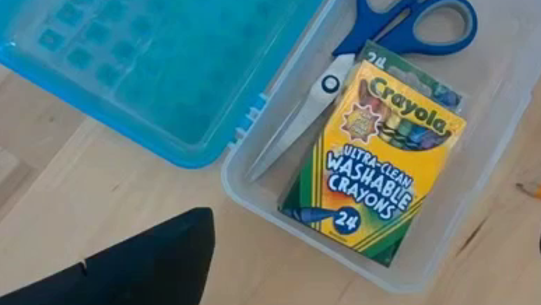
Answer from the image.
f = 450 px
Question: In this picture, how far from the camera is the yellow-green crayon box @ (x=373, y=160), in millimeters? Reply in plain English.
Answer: In camera coordinates, the yellow-green crayon box @ (x=373, y=160) has a depth of 250 mm.

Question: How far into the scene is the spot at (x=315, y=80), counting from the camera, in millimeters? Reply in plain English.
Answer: The range from the camera to the spot at (x=315, y=80) is 284 mm.

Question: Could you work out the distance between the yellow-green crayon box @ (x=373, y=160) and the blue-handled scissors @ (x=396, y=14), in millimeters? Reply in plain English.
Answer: As the crow flies, the yellow-green crayon box @ (x=373, y=160) to the blue-handled scissors @ (x=396, y=14) is 101 mm.

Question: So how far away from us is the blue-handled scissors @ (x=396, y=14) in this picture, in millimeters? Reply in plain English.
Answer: Seen from the camera, the blue-handled scissors @ (x=396, y=14) lies at a depth of 282 mm.

